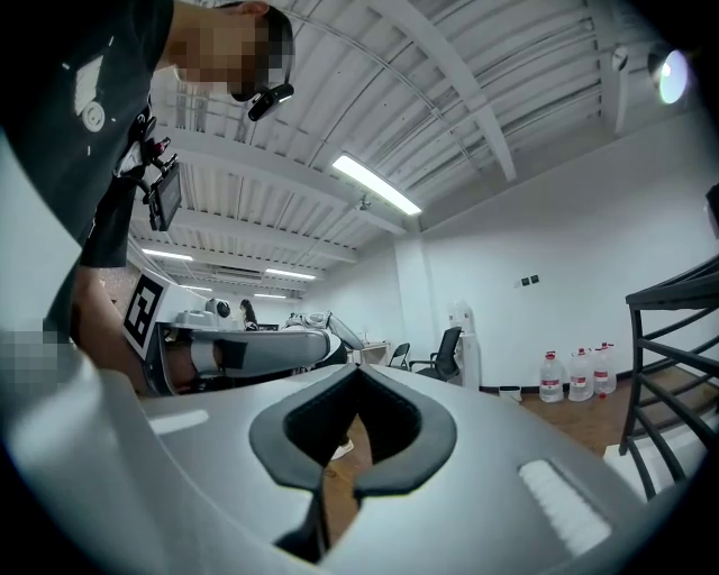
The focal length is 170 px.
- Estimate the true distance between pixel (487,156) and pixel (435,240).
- 4.7 feet.
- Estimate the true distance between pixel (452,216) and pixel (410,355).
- 7.3 feet.
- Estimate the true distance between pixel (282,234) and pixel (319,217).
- 2.8 feet.
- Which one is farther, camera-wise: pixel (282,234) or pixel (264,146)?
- Pixel (282,234).
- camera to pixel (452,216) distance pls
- 7.6 feet.
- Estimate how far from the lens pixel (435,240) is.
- 8.4 feet.
